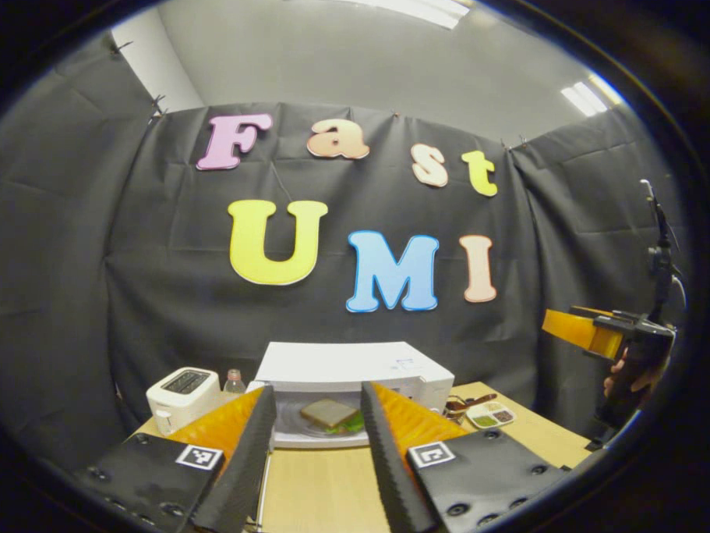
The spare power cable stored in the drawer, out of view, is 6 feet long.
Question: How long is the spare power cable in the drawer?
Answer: The spare power cable is 6 feet long.

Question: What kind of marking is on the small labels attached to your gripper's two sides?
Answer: Each label has a black-and-white square pattern like a fiducial marker.

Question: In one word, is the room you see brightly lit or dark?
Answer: Bright

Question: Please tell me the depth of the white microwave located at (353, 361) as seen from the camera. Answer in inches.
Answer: 22.4 inches

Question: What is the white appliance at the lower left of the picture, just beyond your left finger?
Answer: A toaster

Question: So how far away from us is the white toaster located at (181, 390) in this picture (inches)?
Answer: 16.5 inches

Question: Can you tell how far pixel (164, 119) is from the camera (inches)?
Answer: 29.1 inches

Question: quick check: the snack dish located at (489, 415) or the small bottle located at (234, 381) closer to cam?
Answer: the small bottle

